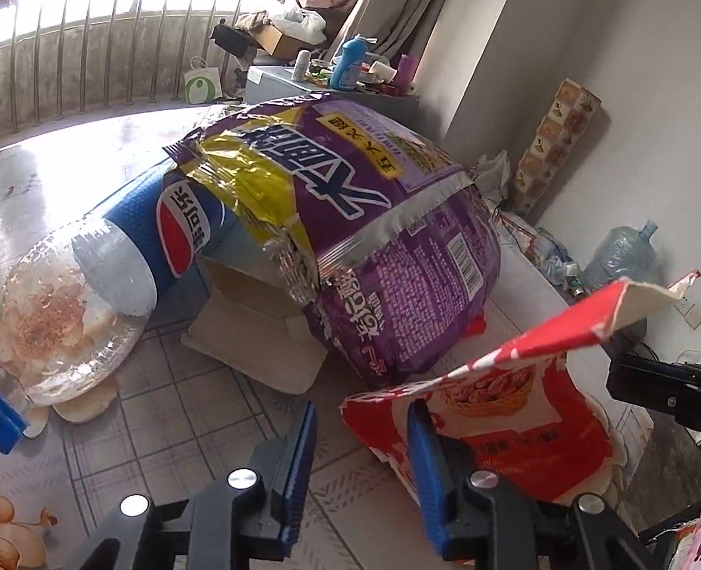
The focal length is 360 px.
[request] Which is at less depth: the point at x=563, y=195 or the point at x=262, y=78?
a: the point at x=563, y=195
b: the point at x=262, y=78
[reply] b
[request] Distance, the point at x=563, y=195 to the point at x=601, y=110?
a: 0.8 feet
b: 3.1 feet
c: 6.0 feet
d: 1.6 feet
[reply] d
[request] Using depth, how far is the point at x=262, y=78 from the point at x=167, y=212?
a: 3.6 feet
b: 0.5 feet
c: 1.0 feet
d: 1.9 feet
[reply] a
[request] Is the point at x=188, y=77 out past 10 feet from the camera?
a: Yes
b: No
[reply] b
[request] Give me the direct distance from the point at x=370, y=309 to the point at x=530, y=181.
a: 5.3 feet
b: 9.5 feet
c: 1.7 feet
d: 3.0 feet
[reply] a
